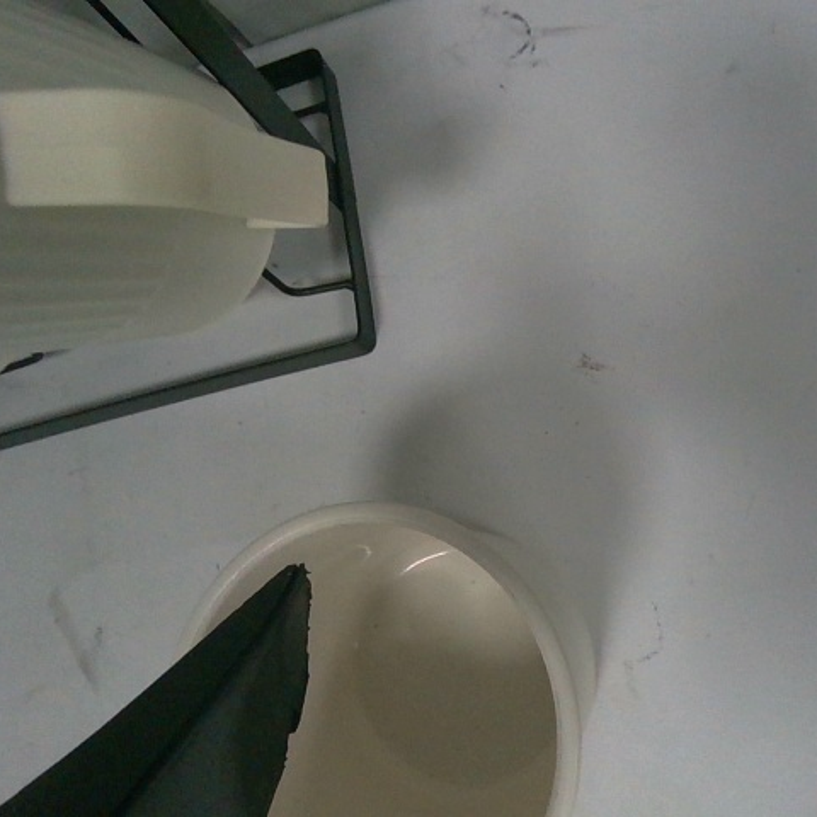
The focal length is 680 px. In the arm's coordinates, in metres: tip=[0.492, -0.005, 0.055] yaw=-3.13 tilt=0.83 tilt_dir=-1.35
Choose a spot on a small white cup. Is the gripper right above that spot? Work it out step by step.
Small white cup: at (455, 676)
Spot straight below the gripper: (613, 593)
Offset right in the picture ~ -0.055 m
Offset up in the picture ~ -0.029 m
Picture right, in the arm's axes = (cos(yaw), sin(yaw)) = (cos(-3.13), sin(-3.13)) = (-1.000, -0.012)
Picture up, in the arm's axes = (-sin(yaw), cos(yaw)) = (0.012, -1.000)
Move = offset right * picture right + offset up * picture up = -0.055 * (-1.000, -0.012) + (-0.029) * (0.012, -1.000) = (0.055, 0.030) m
Goal = tip + move = (0.492, -0.005) + (0.055, 0.030) = (0.547, 0.025) m
Distance to move = sqrt(0.055**2 + 0.030**2) = 0.063 m
Lined up (within 0.02 m)? 0.063 >= 0.02, so no
